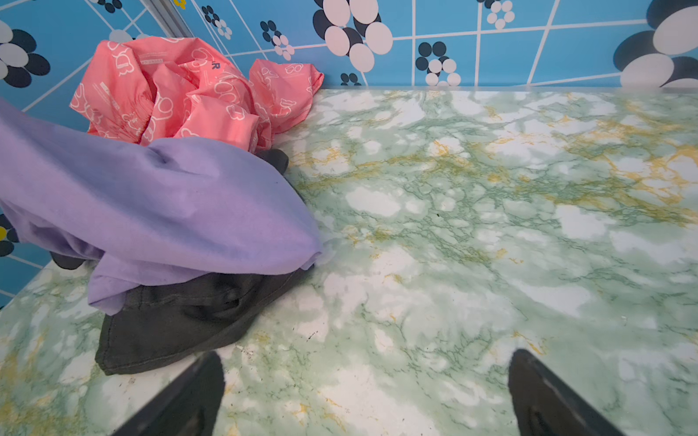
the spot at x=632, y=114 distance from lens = 35.8 cm.
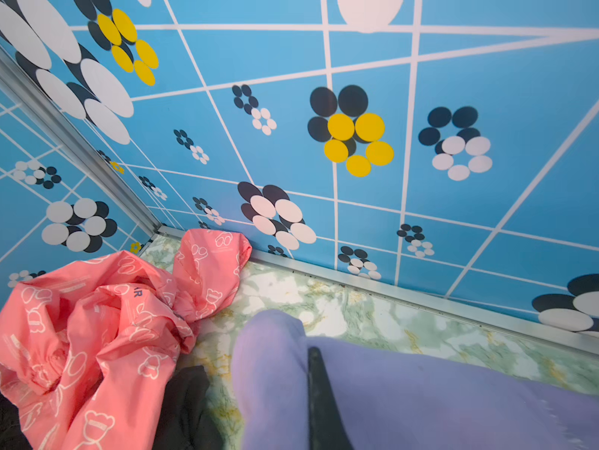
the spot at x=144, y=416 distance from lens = 30.6 cm.
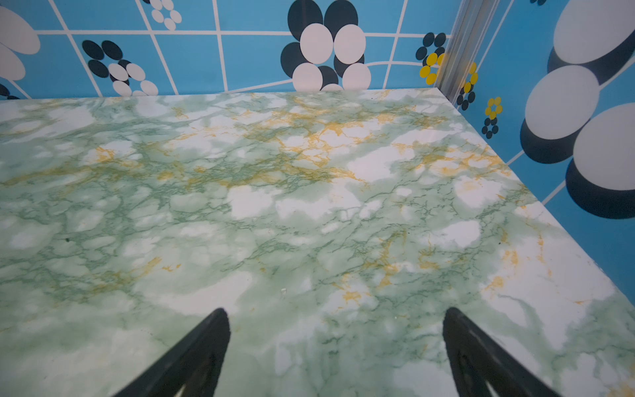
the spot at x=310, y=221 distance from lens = 21.1 cm.
